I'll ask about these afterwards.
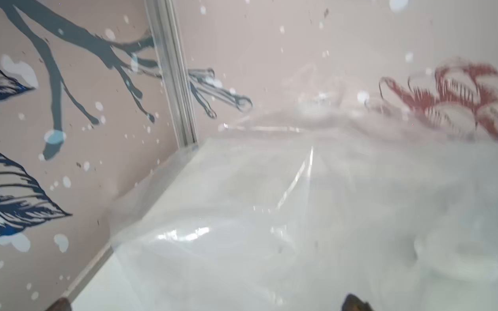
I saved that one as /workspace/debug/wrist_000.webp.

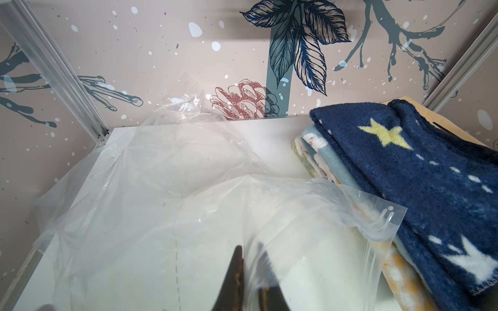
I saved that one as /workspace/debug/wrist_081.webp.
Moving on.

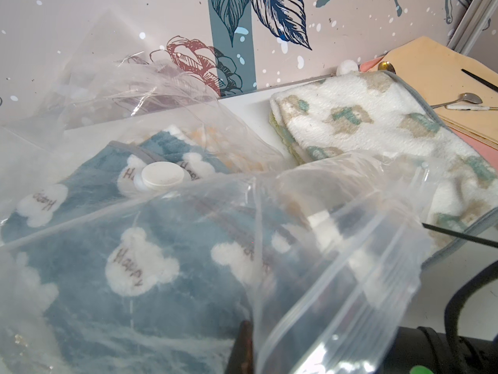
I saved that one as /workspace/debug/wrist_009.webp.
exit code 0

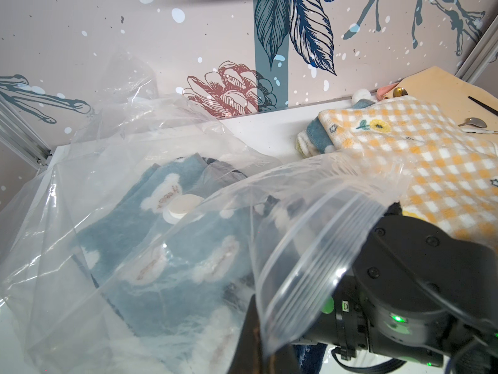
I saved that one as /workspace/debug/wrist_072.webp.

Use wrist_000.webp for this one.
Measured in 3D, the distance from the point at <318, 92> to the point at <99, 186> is 422 mm.
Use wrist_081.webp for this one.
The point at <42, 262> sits 314 mm from the camera.
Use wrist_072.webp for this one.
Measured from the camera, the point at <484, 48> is 554 mm away.
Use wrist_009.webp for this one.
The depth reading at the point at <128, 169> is 322 mm.
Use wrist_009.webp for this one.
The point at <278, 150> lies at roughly 466 mm from the camera.
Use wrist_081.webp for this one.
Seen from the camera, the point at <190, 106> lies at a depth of 562 mm.
